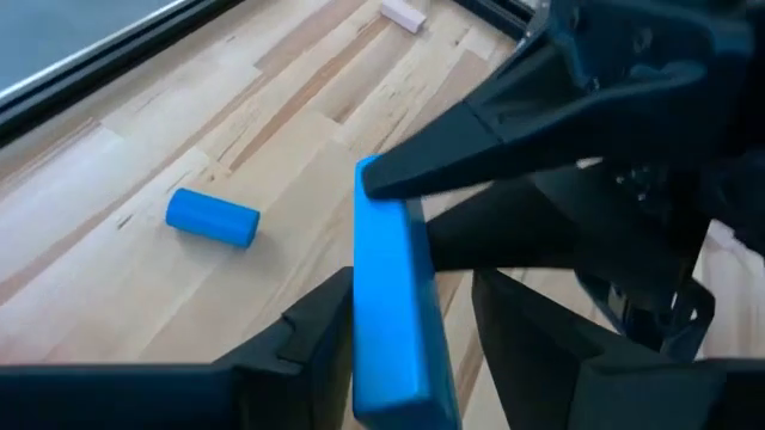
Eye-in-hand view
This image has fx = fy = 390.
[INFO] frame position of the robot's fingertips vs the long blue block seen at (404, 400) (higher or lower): higher
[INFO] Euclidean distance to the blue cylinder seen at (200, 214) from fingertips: 23 centimetres
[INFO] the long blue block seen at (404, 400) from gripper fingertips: 5 centimetres
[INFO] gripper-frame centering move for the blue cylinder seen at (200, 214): 15 centimetres to the left, then 4 centimetres down
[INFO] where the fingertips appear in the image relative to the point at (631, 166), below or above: below
